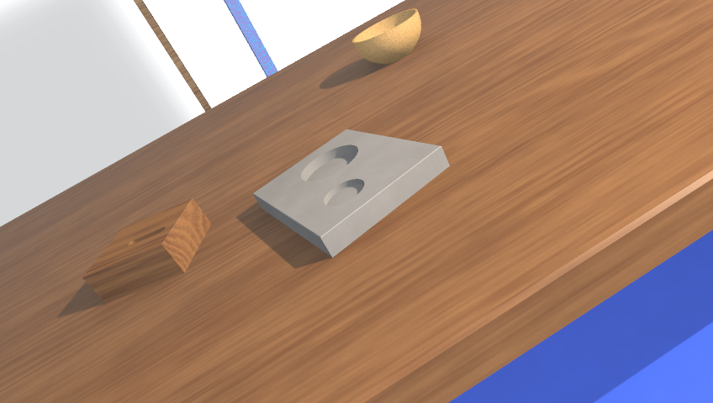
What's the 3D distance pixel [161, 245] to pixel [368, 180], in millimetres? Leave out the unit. 158
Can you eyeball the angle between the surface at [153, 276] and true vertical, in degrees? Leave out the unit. 0
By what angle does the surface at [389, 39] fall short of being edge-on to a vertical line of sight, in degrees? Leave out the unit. 7
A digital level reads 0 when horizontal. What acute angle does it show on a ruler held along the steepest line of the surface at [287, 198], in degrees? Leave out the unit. 0
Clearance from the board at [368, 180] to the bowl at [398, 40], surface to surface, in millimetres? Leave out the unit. 192
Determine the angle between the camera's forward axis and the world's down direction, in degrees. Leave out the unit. 64
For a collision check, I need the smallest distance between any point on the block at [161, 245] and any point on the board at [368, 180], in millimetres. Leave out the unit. 54
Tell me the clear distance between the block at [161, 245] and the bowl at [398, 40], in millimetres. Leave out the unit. 285
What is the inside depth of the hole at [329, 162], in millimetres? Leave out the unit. 8
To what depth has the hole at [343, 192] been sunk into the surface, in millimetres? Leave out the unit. 4
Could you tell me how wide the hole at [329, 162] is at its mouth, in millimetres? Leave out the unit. 49
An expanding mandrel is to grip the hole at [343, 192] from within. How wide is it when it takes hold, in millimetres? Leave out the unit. 29
